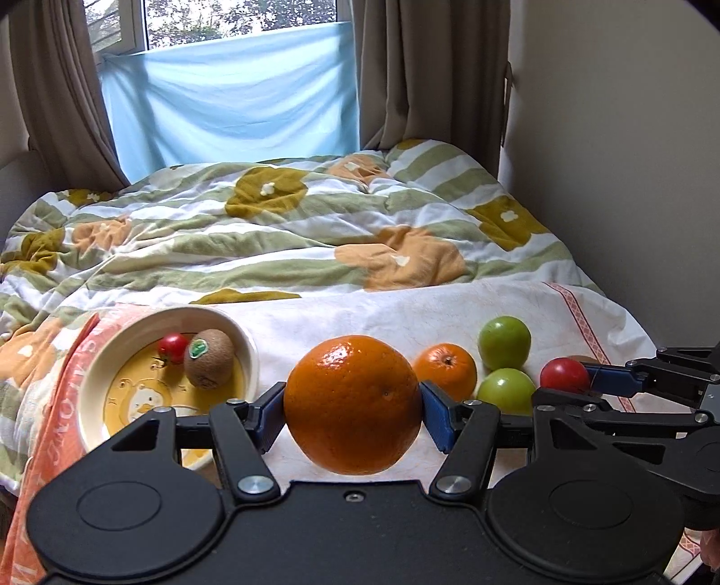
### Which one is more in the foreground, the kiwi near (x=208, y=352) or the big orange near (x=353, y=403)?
The big orange.

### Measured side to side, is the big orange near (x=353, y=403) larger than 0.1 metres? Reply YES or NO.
NO.

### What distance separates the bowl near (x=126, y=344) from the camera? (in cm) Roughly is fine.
31 centimetres.

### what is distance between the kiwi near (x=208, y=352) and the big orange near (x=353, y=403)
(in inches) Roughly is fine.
8 inches.

